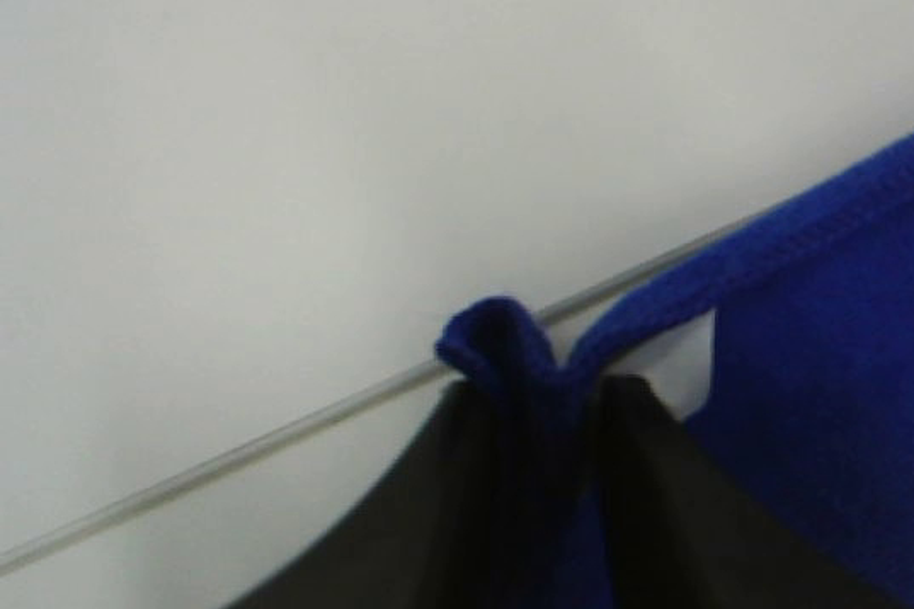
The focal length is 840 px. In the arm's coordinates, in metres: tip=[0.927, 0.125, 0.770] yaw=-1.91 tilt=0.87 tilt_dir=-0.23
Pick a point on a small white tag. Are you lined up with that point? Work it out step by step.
Small white tag: pixel (681, 368)
Spot straight below the gripper: (563, 498)
Offset right in the picture ≈ 0.023 m
Offset up in the picture ≈ 0.019 m
Picture right, in the arm's axes = (cos(yaw), sin(yaw)) = (cos(-1.91), sin(-1.91)) = (-0.333, -0.943)
Picture up, in the arm's axes = (-sin(yaw), cos(yaw)) = (0.943, -0.333)
Move = offset right · picture right + offset up · picture up = 0.023 · (-0.333, -0.943) + 0.019 · (0.943, -0.333) = (0.010, -0.028) m
Goal = tip + move = (0.927, 0.125) + (0.010, -0.028) = (0.937, 0.097) m
Distance to move = √(0.010² + (-0.028)²) = 0.030 m
Lined up (within 0.02 m)? 0.030 ≥ 0.02, so no
